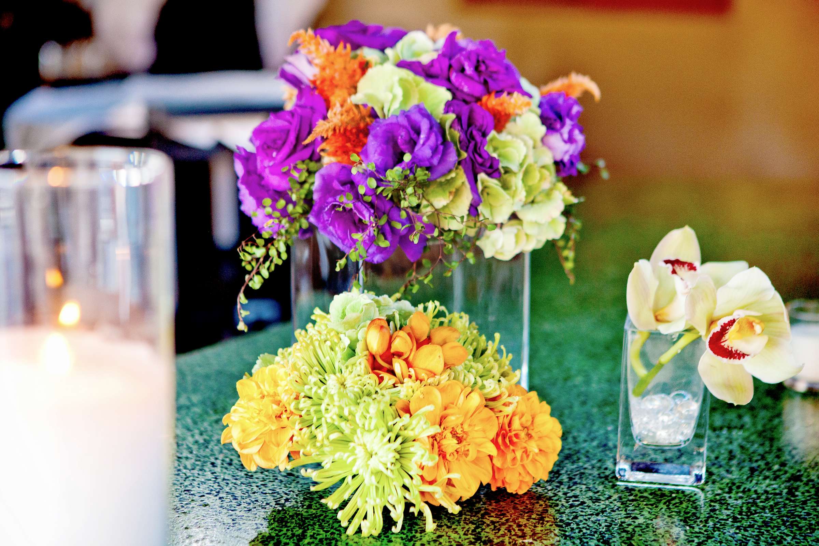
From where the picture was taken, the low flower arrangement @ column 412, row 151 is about 77.7 cm away.
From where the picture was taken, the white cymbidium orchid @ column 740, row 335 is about 71.7 cm away.
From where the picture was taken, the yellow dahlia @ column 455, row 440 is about 67.7 cm away.
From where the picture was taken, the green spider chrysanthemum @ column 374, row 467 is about 66.4 cm away.
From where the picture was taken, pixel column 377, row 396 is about 67.9 cm away.
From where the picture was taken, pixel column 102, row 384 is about 66.4 cm away.
